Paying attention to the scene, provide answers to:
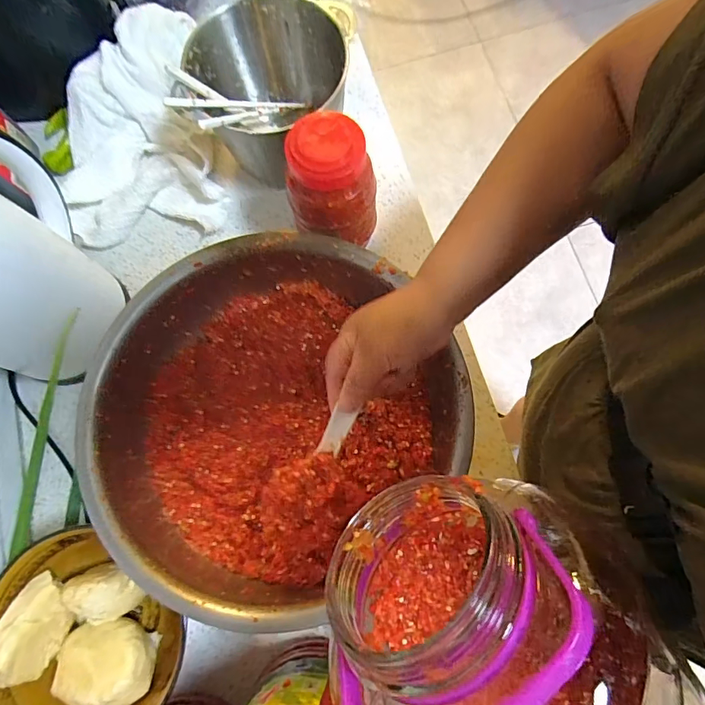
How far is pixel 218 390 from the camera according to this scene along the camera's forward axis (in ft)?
1.686

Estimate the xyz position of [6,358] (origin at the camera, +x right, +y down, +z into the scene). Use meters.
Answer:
(-0.365, 0.008, 0.476)

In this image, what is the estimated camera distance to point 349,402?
1.206 ft

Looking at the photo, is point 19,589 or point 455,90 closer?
point 19,589

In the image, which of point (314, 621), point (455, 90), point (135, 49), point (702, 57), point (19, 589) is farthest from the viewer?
point (455, 90)

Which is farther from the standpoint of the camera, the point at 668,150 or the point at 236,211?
the point at 236,211

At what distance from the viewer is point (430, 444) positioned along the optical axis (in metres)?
0.463

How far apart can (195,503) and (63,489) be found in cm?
19.1

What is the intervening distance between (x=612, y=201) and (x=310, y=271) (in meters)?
0.301

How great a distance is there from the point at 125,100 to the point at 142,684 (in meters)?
0.683

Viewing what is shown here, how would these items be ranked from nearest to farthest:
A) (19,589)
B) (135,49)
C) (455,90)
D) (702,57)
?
(702,57) < (19,589) < (135,49) < (455,90)

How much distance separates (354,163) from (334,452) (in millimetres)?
281

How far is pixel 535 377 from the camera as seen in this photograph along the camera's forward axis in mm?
779

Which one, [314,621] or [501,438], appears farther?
[501,438]

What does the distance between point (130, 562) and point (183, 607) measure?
6.3 centimetres

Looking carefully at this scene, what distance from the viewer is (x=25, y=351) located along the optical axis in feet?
1.575

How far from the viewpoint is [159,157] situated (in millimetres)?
608

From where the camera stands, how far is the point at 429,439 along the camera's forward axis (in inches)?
18.31

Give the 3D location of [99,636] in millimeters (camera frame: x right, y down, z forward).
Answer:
(-244, 276, 413)

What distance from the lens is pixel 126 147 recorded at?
62.0cm

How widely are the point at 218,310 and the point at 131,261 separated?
166mm

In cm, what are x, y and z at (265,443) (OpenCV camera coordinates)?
(-9.6, 10.3, 48.5)

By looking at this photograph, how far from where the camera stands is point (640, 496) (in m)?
0.278
